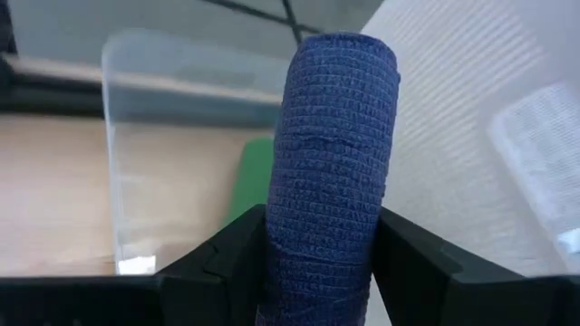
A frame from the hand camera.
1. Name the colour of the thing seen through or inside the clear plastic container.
green
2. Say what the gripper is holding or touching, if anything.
The gripper is holding a dark blue, ribbed fabric roll between its black fingers.
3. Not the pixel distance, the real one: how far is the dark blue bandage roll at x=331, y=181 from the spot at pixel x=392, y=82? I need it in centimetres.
Roughly 4.0 centimetres.
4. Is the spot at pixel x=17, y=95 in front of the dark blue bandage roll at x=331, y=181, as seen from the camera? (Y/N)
N
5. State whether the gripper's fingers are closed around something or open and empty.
closed around something
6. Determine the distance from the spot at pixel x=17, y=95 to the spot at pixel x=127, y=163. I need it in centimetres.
About 7.8 centimetres apart.
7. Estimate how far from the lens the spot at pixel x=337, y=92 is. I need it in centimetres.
Roughly 9.0 centimetres.
